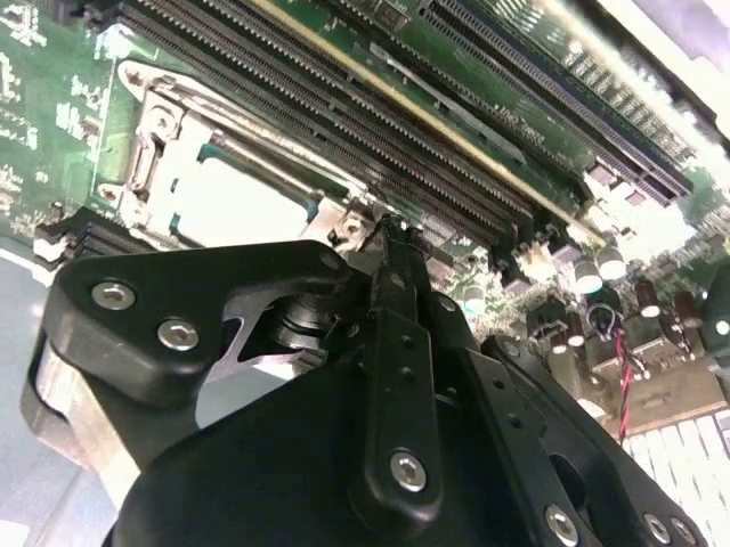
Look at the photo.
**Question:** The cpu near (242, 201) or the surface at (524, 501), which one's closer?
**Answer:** the surface at (524, 501)

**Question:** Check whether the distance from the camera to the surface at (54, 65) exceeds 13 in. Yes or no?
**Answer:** no

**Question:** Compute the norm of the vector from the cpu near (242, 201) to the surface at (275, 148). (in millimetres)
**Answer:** 23 mm

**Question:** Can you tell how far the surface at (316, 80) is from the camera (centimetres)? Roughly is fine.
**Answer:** 12 cm

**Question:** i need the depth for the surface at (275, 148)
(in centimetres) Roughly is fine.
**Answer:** 14 cm

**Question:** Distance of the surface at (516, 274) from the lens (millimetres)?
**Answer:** 146 mm

